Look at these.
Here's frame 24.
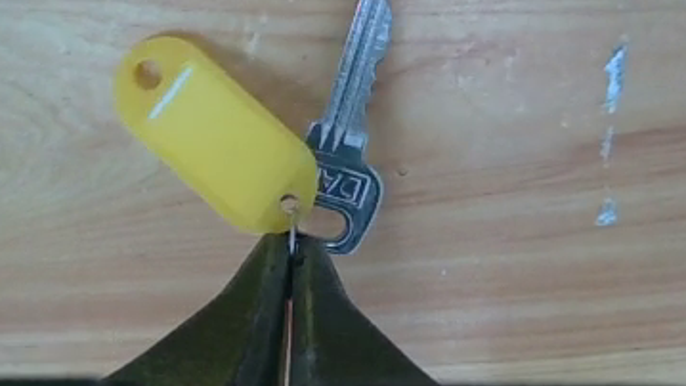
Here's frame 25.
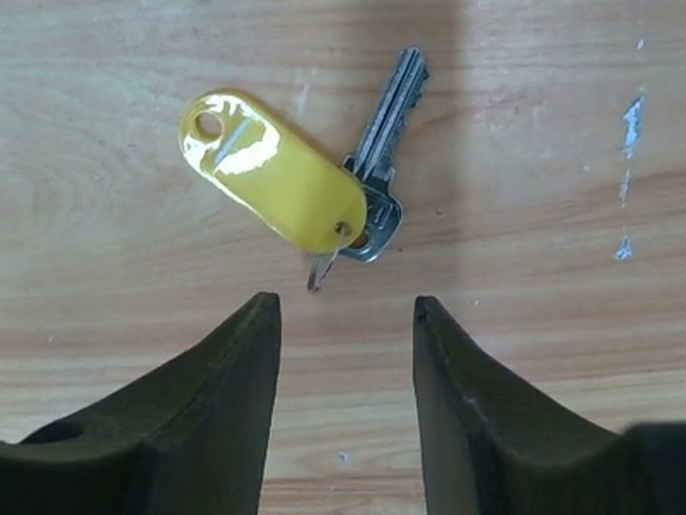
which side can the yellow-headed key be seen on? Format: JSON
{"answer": "left"}
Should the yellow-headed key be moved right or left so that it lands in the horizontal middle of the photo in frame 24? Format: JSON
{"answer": "right"}
